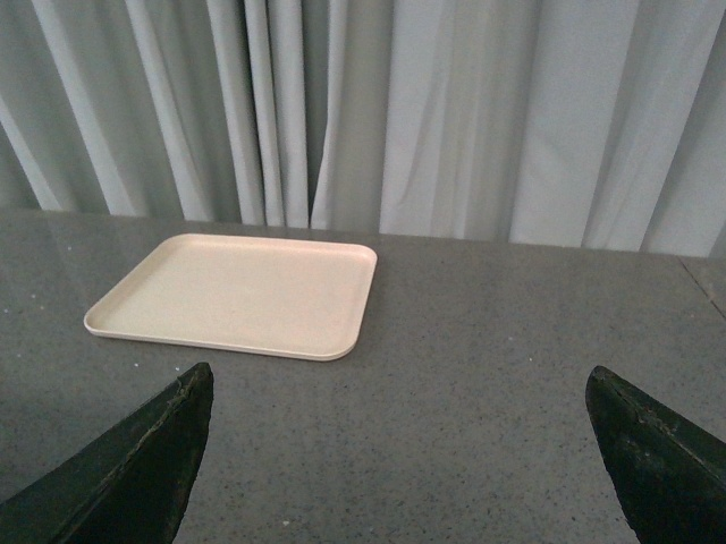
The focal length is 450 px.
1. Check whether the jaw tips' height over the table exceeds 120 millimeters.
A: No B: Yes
B
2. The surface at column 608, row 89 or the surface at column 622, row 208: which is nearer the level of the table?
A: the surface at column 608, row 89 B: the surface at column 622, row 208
B
